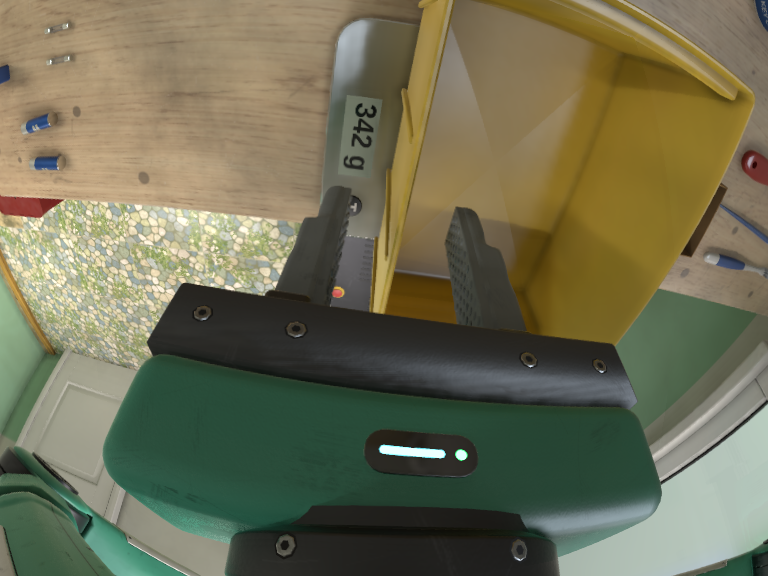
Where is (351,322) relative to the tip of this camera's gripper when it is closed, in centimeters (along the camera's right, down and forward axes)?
(-1.4, 3.9, -8.4)

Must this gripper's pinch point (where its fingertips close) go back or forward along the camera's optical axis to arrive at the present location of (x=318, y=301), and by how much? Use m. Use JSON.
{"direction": "back", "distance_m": 0.063}

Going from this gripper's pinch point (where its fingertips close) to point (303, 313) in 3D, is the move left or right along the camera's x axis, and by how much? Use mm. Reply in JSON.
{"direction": "left", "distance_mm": 24}

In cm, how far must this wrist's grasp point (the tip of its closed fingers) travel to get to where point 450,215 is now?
12.8

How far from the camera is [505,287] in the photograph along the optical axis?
4.59 inches

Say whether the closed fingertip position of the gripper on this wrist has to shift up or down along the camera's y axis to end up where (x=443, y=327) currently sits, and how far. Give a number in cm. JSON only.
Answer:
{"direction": "down", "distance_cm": 4.1}

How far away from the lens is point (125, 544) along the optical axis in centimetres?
23.6

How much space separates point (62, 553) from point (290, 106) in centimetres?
29.6

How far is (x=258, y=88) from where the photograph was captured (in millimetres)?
233

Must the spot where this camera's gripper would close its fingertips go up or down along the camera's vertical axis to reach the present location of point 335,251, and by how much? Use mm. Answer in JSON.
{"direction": "down", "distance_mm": 20}

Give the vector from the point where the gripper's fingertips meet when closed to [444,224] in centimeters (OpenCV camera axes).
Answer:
(4.0, -1.8, 12.3)

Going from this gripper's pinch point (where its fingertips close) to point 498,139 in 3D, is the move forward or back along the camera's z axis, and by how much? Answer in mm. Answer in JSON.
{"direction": "forward", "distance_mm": 75}

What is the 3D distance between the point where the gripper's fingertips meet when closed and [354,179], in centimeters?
11.7

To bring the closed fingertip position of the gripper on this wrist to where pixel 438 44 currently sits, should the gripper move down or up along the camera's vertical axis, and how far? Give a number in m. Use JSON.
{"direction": "up", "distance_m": 0.046}

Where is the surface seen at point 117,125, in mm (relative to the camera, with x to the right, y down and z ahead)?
(-230, -140, 240)

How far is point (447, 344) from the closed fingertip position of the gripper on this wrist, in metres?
0.10

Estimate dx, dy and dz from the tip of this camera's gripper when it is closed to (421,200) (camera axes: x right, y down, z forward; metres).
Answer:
(0.021, -0.033, 0.110)

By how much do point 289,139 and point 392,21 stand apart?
11.8cm

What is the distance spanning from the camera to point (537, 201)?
0.877ft

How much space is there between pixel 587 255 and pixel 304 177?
223mm
